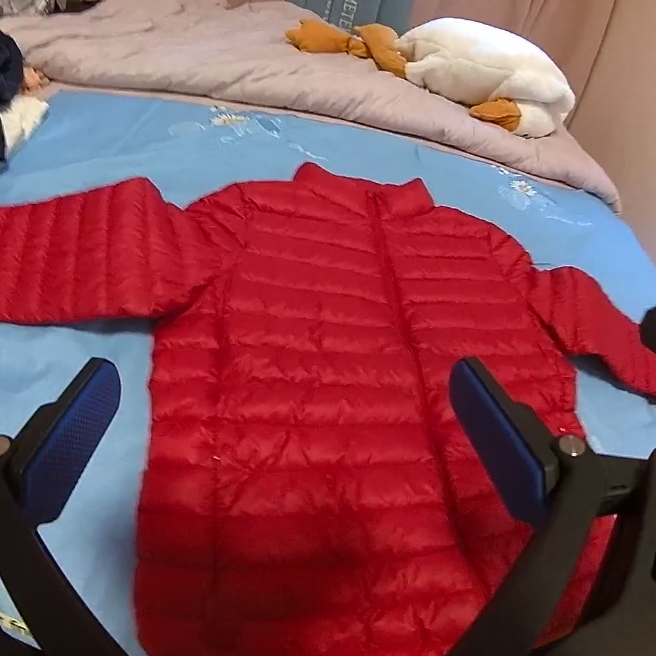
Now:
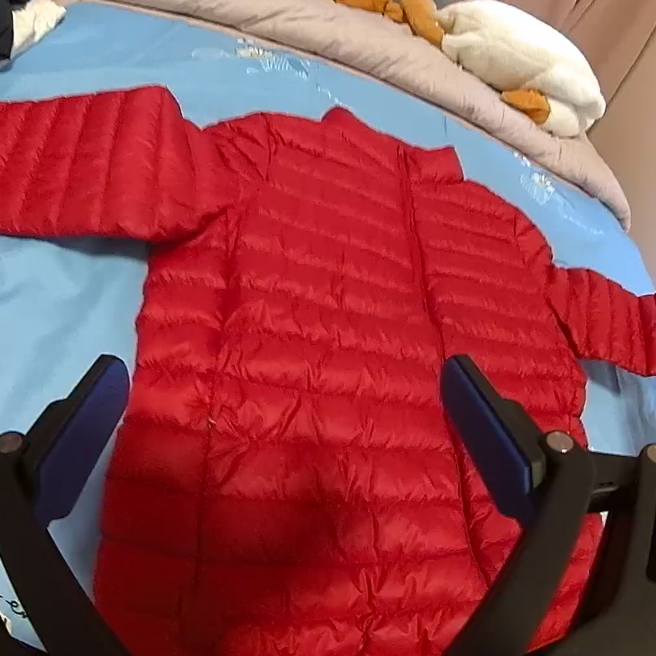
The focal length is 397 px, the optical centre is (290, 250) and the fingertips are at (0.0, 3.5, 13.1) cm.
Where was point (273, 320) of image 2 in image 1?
[260, 370]
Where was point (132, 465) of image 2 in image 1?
[156, 499]
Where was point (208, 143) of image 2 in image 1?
[190, 223]
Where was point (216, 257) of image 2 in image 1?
[208, 322]
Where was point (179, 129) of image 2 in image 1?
[162, 216]
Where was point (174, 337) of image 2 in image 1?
[180, 394]
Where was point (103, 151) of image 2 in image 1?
[101, 245]
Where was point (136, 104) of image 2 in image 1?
[123, 198]
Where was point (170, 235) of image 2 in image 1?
[166, 309]
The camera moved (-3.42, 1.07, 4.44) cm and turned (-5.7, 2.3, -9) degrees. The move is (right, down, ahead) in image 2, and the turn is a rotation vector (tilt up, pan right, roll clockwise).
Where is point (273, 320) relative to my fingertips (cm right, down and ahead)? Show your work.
Match in image 1: (260, 370)
Lens distortion: small
Corrected for the turn = (260, 370) rotated by (5.7, -2.3, 9) degrees = (230, 321)
Disparity in x = 230 − 273 = -43 px
Pixels from centre = 230 − 290 = -60 px
Depth = (focal length × move right − pixels from centre × move ahead) / disparity = (397 × (-3.42) − (-60) × 4.44) / (-43) = (-1357.74 − (-266.4)) / (-43) = -1091.34 / (-43) = 25.4 cm
Right of the camera = (x − centre x) × depth / focal length = (273 − 290) × 25.4 / 397 = -1.1 cm
Down from the camera = (y − centre y) × depth / focal length = (320 − 250) × 25.4 / 397 = 4.5 cm
Offset = (right, down, depth) − fingertips = (-1.1, 4.5, 25.4) − (0.0, 3.5, 13.1) = (-1.1, 1.0, 12.3) cm
Would closing now pinch that exact spot? no
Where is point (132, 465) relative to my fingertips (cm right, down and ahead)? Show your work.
Match in image 1: (156, 499)
Lens distortion: too large to triangulate
Depth ≈ 17.0 cm
Right of the camera ≈ -8.1 cm
Down from the camera ≈ 11.0 cm
Offset = (right, down, depth) − fingertips = (-8.1, 11.0, 17.0) − (0.0, 3.5, 13.1) = (-8.1, 7.5, 3.9) cm
Would closing now pinch that exact spot? no
